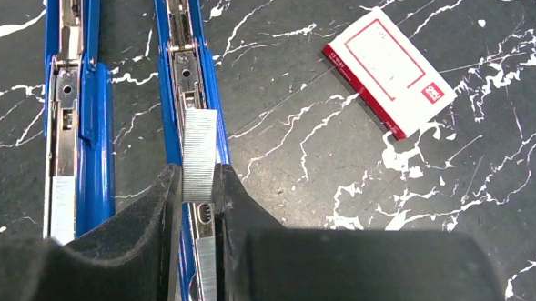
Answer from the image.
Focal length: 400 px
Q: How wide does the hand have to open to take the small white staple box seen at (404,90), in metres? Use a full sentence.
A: The estimated width of the small white staple box seen at (404,90) is 0.042 metres.
